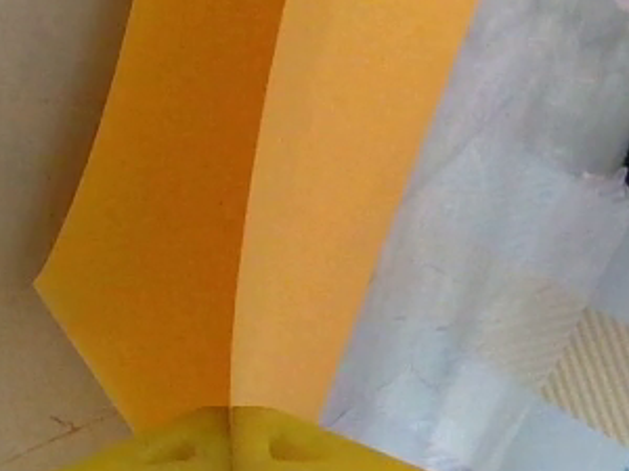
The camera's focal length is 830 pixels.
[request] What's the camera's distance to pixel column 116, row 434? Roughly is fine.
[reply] 14 centimetres or so.
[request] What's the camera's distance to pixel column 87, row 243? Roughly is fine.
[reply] 9 centimetres or so.
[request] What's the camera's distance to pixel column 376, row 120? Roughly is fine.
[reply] 14 centimetres or so.
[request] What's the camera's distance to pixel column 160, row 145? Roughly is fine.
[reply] 9 centimetres or so.
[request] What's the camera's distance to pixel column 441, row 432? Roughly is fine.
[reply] 38 centimetres or so.
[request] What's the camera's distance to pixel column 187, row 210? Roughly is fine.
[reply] 9 centimetres or so.
